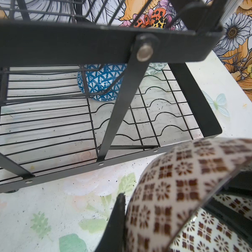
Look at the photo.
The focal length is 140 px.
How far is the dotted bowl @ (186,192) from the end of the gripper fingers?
roughly 2.3 in
